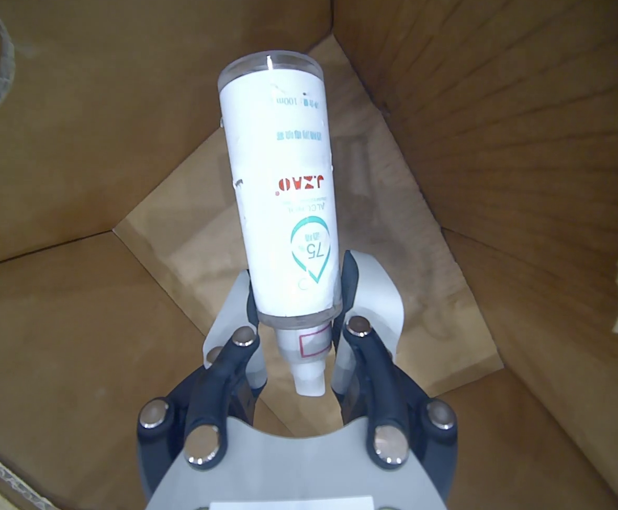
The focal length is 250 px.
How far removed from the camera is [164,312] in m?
0.215

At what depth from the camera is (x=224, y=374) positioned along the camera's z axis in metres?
0.074

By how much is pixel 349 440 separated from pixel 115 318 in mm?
190

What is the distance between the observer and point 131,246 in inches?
8.55

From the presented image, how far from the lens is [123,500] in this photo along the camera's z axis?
0.120 m

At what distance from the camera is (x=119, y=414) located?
0.144 m

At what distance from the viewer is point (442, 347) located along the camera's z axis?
224 mm

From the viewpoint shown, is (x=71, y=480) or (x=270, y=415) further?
(x=270, y=415)

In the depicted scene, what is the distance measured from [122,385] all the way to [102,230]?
0.128 meters

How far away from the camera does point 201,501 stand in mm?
54

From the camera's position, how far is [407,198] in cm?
19.0

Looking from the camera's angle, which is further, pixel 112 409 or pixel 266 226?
pixel 112 409

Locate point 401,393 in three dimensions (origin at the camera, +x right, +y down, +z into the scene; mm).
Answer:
(25, 40, 70)

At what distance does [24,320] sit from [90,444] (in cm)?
7.8

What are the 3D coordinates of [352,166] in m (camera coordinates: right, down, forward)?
(0.030, -0.061, 0.186)

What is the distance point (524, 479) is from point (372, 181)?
207 millimetres

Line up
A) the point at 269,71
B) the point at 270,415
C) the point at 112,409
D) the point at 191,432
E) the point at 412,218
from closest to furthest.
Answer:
the point at 191,432 < the point at 269,71 < the point at 112,409 < the point at 412,218 < the point at 270,415

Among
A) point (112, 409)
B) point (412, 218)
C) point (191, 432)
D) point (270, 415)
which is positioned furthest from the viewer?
point (270, 415)

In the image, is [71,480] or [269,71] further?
[71,480]

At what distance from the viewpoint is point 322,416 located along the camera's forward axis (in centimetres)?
25.2

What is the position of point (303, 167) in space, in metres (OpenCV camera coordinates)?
(-0.003, -0.030, 0.093)

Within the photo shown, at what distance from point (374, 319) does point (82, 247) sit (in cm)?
22.0
